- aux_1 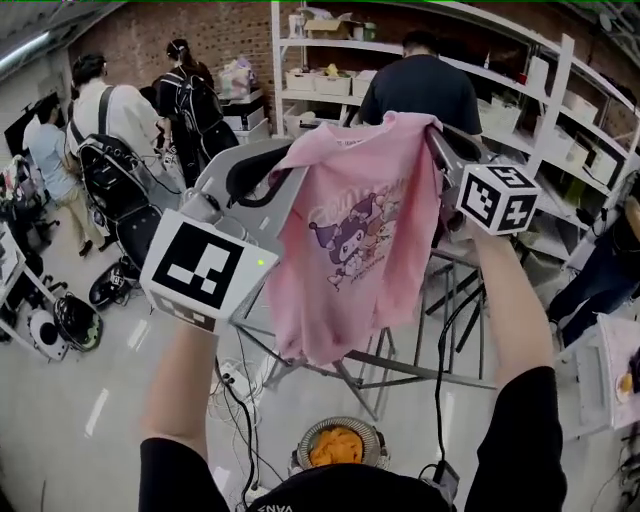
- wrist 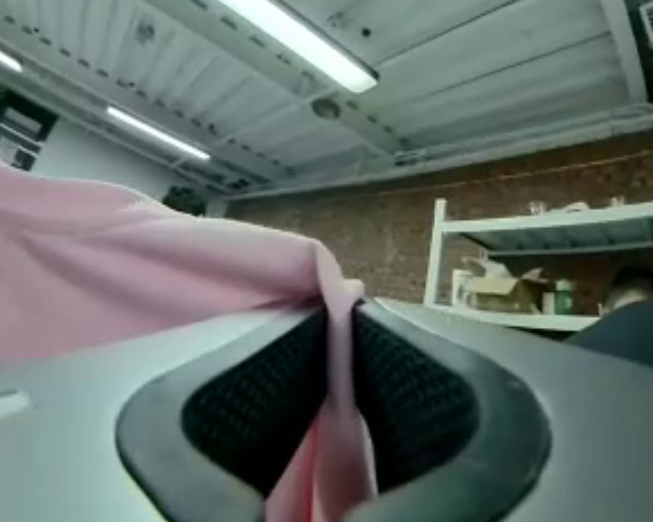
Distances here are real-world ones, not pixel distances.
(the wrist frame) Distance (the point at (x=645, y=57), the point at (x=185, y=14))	2.7 m
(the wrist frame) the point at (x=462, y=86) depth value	2.0 m
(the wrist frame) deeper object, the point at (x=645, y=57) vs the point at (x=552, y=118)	The point at (x=552, y=118)
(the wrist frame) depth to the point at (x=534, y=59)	1.6 m
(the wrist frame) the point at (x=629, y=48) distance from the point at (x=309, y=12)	1.8 m
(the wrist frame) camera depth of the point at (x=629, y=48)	1.1 m
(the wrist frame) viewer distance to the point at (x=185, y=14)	1.7 m
